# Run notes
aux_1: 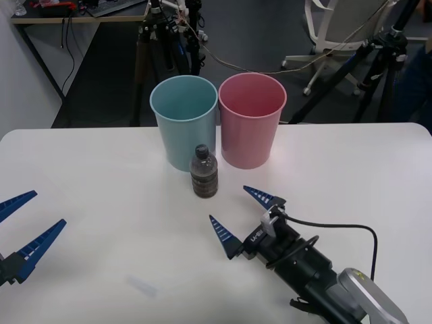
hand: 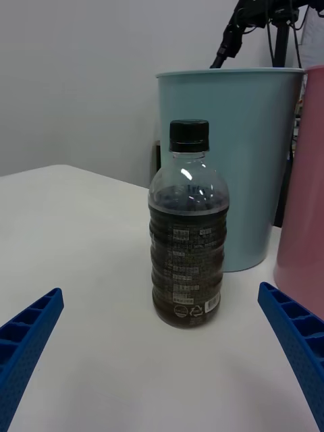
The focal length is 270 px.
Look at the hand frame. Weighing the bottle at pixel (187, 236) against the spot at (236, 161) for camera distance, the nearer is the bottle at pixel (187, 236).
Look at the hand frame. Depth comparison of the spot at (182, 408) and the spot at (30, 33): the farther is the spot at (30, 33).
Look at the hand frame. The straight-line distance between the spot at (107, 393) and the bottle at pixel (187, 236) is 5.2 inches.
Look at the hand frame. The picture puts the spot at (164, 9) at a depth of 63.2 inches.
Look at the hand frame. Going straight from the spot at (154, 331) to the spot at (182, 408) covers 2.8 inches.
